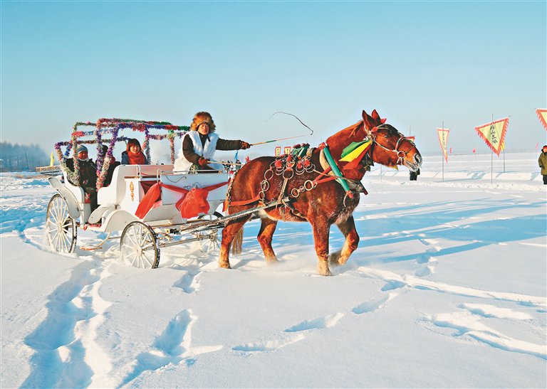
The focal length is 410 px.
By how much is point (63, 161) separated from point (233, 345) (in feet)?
19.3

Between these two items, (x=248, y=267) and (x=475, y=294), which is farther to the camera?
(x=248, y=267)

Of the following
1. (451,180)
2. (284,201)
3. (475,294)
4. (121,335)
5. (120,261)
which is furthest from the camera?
(451,180)

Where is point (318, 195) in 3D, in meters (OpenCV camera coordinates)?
(0.57, 0.01, 5.12)

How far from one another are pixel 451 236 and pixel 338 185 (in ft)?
12.5

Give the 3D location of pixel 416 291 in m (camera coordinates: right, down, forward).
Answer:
(1.50, 1.02, 4.29)

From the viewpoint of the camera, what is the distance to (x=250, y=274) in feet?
17.4

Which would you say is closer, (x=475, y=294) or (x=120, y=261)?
(x=475, y=294)

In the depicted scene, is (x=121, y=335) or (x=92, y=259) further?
(x=92, y=259)

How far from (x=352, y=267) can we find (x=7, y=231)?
28.1 ft

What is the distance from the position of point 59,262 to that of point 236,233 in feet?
9.48

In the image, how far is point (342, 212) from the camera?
201 inches

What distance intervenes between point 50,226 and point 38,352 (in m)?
5.92

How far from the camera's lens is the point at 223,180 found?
261 inches

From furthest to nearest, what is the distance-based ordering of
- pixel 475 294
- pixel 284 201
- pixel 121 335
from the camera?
pixel 284 201, pixel 475 294, pixel 121 335

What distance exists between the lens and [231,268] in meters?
5.75

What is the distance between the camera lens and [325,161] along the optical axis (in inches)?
205

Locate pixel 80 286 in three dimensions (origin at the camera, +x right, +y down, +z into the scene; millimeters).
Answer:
(-2399, 1153, 5070)

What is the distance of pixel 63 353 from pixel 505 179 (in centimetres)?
2471

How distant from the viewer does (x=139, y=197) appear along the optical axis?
5977 mm

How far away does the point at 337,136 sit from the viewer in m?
5.29

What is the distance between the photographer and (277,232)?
9.20 metres

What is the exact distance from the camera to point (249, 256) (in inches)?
260
